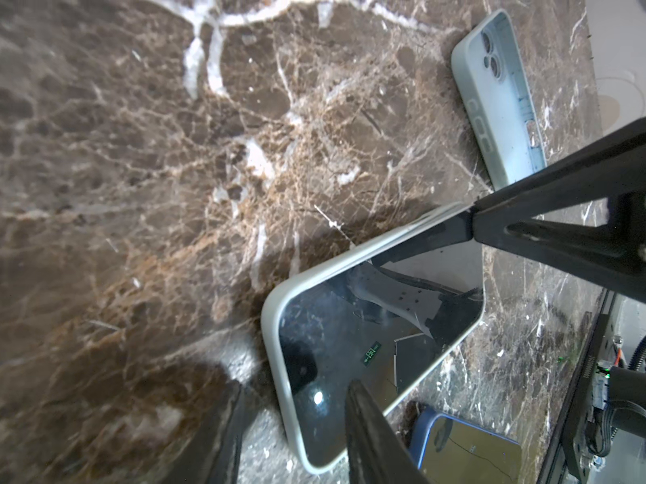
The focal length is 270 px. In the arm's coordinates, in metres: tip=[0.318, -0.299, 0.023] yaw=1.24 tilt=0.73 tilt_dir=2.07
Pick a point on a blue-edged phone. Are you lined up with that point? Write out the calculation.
Blue-edged phone: pixel (457, 452)
Going straight down, the gripper lands at: (289, 397)
Offset right in the image ≈ 0.116 m
Offset up in the image ≈ -0.060 m
Image right, in the arm's axes = (cos(yaw), sin(yaw)) = (cos(1.24), sin(1.24)) = (0.325, 0.946)
Image up, in the arm's axes = (-sin(yaw), cos(yaw)) = (-0.946, 0.325)
Move = offset right * image right + offset up * image up = 0.116 * (0.325, 0.946) + (-0.060) * (-0.946, 0.325) = (0.094, 0.090) m
Target = tip + move = (0.318, -0.299) + (0.094, 0.090) = (0.412, -0.209) m
Distance to move = sqrt(0.094^2 + 0.090^2) = 0.130 m
Lined up (within 0.02 m)? 0.130 >= 0.02, so no
